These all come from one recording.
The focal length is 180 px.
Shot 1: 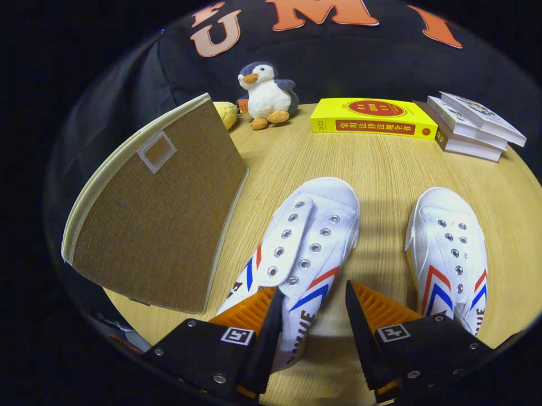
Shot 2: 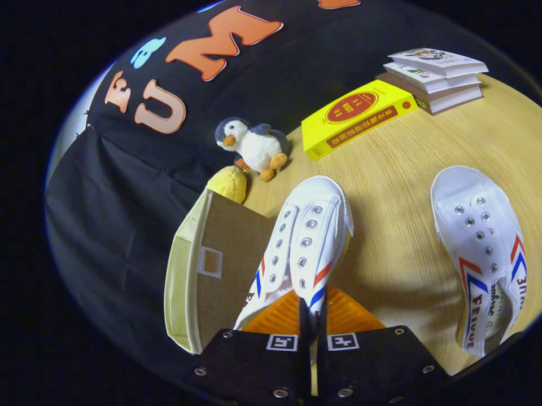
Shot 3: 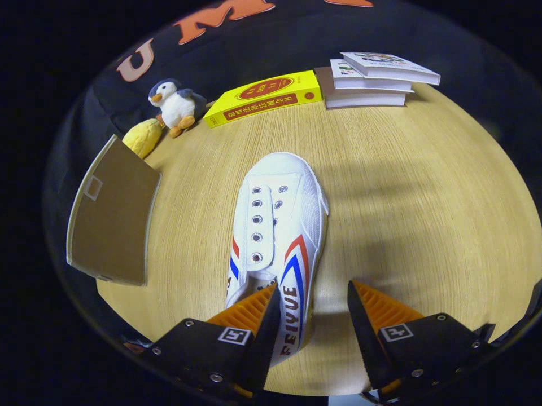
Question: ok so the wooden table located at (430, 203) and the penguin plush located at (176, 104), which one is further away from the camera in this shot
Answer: The penguin plush.

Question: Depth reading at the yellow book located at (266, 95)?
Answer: Approx. 34.4 centimetres.

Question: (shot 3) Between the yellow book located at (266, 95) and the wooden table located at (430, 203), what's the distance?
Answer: Approx. 38.7 centimetres.

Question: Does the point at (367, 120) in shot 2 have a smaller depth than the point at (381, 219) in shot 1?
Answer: No.

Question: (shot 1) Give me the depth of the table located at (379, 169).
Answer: Approx. 23.2 centimetres.

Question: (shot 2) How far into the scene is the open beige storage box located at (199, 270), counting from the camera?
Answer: Approx. 19.0 centimetres.

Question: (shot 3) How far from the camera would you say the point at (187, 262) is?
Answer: Approx. 24.8 centimetres.

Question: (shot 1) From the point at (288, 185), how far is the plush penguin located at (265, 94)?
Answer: Approx. 31.9 centimetres.

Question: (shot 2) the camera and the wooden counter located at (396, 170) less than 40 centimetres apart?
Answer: Yes.

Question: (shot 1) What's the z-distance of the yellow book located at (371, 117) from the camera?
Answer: Approx. 27.7 centimetres.

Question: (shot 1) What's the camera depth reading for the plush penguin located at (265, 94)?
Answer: Approx. 39.7 centimetres.

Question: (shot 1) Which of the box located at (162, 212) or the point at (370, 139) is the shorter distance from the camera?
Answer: The box located at (162, 212).

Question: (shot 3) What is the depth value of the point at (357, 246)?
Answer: Approx. 17.7 centimetres.

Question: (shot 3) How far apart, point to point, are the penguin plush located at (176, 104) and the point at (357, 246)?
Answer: Approx. 62.4 centimetres.

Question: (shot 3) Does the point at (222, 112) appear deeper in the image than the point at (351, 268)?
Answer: Yes.

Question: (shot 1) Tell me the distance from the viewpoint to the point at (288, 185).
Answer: Approx. 26.5 centimetres.

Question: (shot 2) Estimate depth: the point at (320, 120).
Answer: Approx. 40.1 centimetres.

